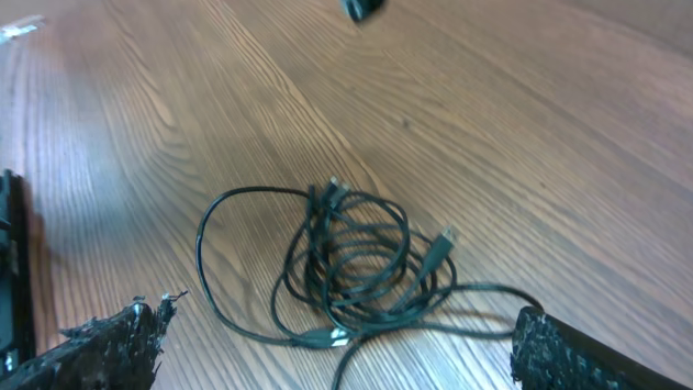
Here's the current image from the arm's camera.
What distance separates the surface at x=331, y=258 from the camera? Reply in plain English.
The depth of the surface at x=331, y=258 is 33.9 centimeters.
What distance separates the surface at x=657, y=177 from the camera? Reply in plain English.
The depth of the surface at x=657, y=177 is 33.3 centimeters.
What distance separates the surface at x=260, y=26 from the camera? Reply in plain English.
The depth of the surface at x=260, y=26 is 55.8 centimeters.
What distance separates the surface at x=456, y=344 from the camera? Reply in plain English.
The depth of the surface at x=456, y=344 is 28.6 centimeters.
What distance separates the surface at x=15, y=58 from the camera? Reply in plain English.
The depth of the surface at x=15, y=58 is 62.2 centimeters.
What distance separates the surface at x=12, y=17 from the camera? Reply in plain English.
The depth of the surface at x=12, y=17 is 65.2 centimeters.
